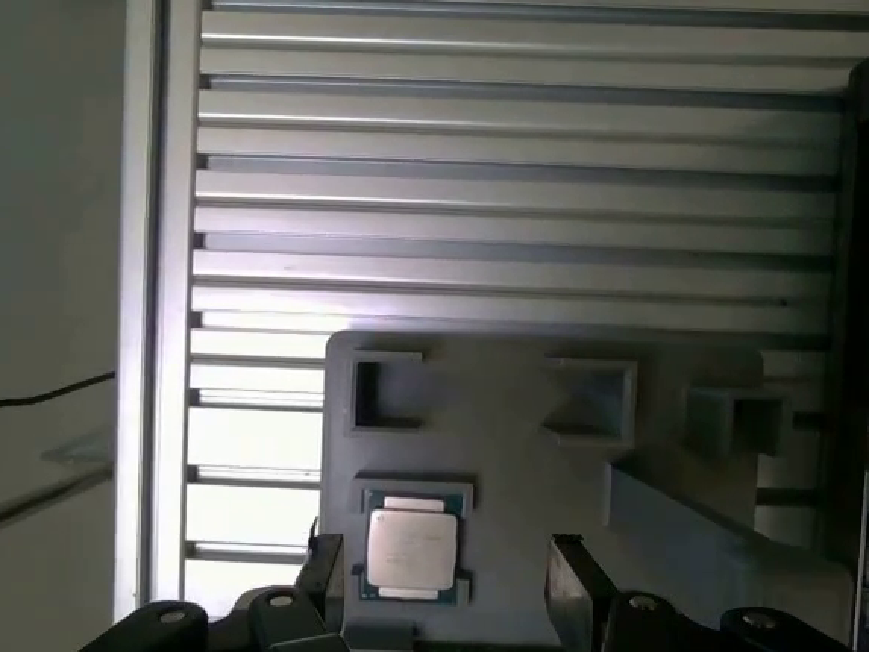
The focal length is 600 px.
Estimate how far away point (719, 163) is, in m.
0.296
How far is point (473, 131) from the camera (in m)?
0.298
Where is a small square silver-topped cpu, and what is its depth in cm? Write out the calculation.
Pixel: (410, 560)
Edges: (367, 551), (456, 557)
Apparent span = √((456 − 367)² + (557 − 551)²) = 89 px
Physical span ≈ 4.3 cm
Distance = focal length × physical span ÷ apparent span = 600 × 4.3 ÷ 89 = 29.0 cm
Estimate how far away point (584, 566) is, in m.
0.132
